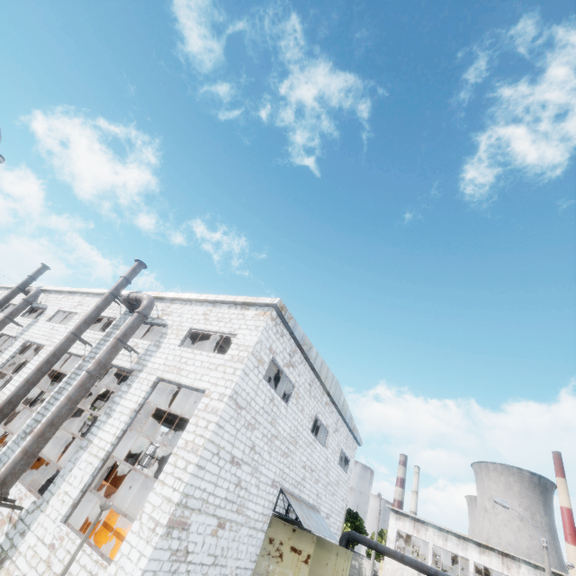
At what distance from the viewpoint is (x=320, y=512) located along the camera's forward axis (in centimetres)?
1788

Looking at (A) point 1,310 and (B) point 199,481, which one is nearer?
(B) point 199,481

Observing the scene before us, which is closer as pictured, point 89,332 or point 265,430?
point 265,430

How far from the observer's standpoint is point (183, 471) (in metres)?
8.96

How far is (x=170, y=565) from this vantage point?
325 inches

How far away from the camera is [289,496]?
13.6 meters

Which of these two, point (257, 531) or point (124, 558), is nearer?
point (124, 558)

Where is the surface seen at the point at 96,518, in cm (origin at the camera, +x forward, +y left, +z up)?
(646, 429, -518)

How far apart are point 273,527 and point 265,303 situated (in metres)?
10.00

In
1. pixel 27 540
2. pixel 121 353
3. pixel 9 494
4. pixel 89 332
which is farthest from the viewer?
pixel 89 332

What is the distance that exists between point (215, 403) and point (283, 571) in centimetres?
882

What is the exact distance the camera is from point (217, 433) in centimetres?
978

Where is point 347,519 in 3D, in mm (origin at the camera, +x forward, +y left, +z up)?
(54688, -11365, -44006)

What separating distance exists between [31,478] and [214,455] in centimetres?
1309

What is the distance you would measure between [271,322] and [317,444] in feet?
30.8

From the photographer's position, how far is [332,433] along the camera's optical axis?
63.3ft

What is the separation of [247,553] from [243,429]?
16.7 ft

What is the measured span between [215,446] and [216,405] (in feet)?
4.25

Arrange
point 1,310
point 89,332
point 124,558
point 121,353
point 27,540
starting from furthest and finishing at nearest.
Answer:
point 1,310, point 89,332, point 121,353, point 27,540, point 124,558

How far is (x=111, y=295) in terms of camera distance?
54.2 ft

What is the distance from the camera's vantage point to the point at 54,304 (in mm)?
21281

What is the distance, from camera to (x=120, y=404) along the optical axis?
11898 millimetres

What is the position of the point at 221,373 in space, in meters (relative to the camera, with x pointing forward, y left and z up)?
(11.06, 2.54, -3.30)
